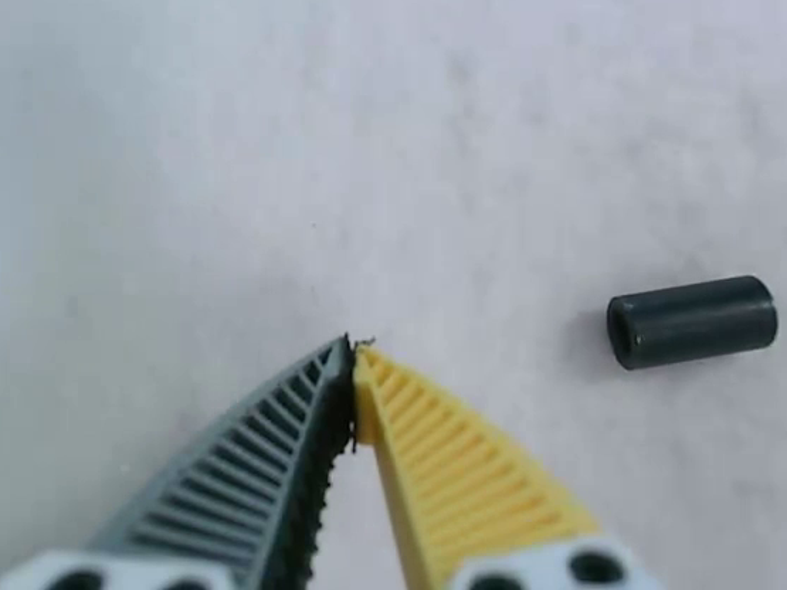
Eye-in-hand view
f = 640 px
width of the loose sleeve?
1.8cm
